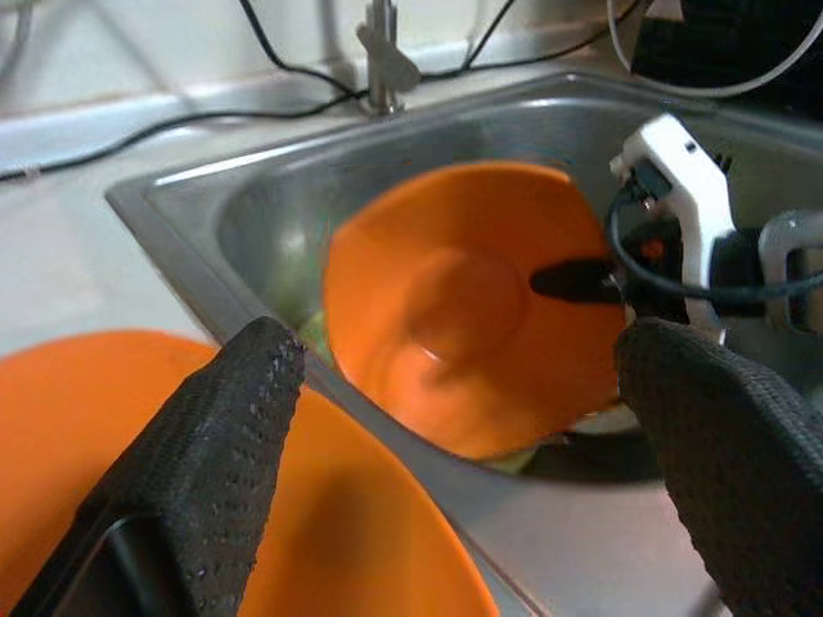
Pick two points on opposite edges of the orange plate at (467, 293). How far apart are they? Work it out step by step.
Physical span ≈ 20.3 cm
Opposite edges: (437, 170), (507, 451)
Span in pixels = sqrt((507 - 437)^2 + (451 - 170)^2) = 290 px
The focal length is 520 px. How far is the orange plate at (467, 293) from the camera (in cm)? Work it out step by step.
Distance from the camera = focal length * physical span / span in pixels = 520 * 20.3 / 290 = 36.4 cm
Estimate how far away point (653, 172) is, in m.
0.261
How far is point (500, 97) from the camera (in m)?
0.549
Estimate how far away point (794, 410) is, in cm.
6.5
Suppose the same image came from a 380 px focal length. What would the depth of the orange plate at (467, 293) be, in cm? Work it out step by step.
Distance from the camera = focal length * physical span / span in pixels = 380 * 20.3 / 290 = 26.6 cm
